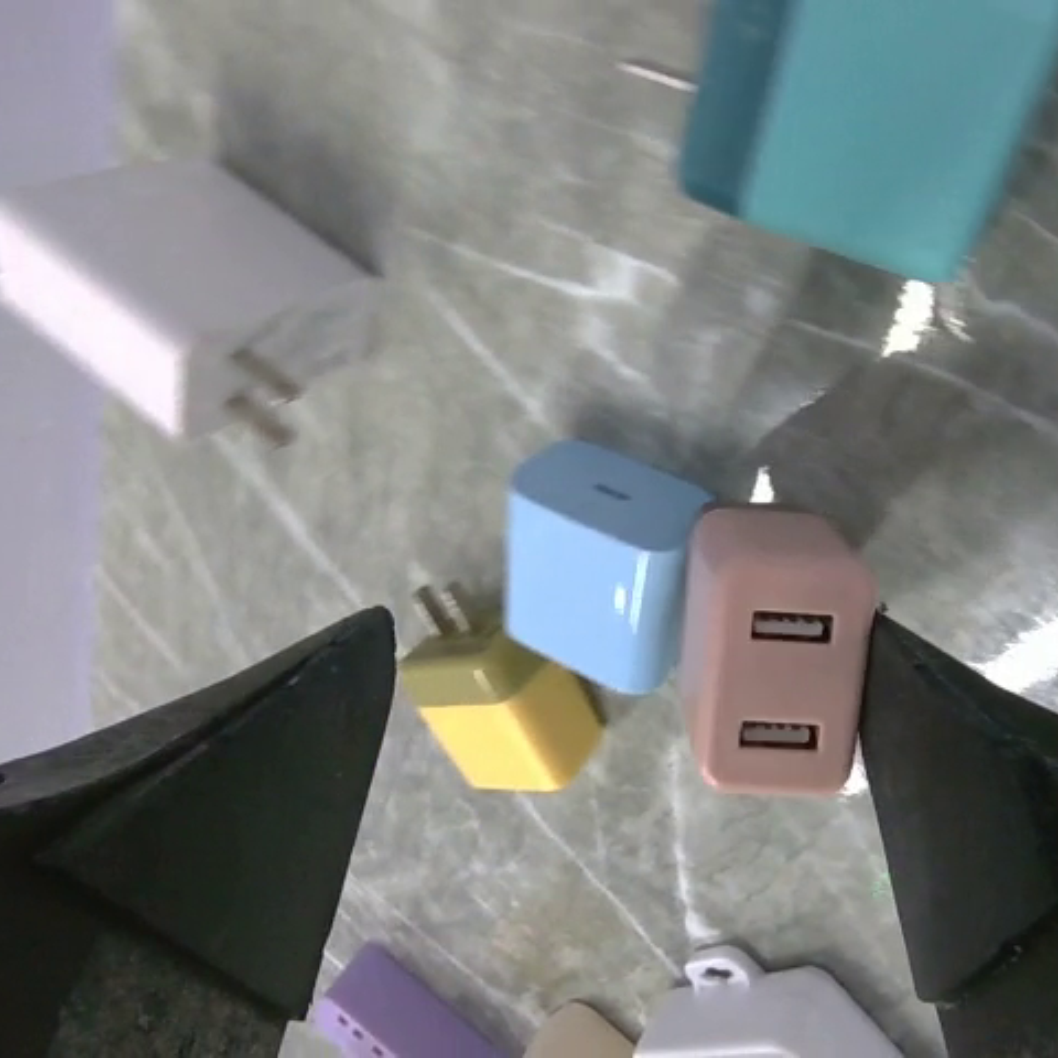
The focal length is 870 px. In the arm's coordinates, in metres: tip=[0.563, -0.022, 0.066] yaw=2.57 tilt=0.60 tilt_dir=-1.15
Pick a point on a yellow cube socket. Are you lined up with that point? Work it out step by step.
Yellow cube socket: pixel (512, 717)
Where the gripper would land if lowered vertically: (697, 550)
Gap right in the image: about -0.048 m
Gap up in the image: about -0.063 m
Image right, in the arm's axes = (cos(yaw), sin(yaw)) = (cos(2.57), sin(2.57)) = (-0.841, 0.541)
Image up, in the arm's axes = (-sin(yaw), cos(yaw)) = (-0.541, -0.841)
Move = gap right * image right + gap up * image up = -0.048 * (-0.841, 0.541) + (-0.063) * (-0.541, -0.841) = (0.074, 0.027) m
New position = tip + move = (0.563, -0.022) + (0.074, 0.027) = (0.637, 0.005) m
Distance to move = sqrt(0.074^2 + 0.027^2) = 0.079 m
Lined up (within 0.02 m)? 0.079 >= 0.02, so no
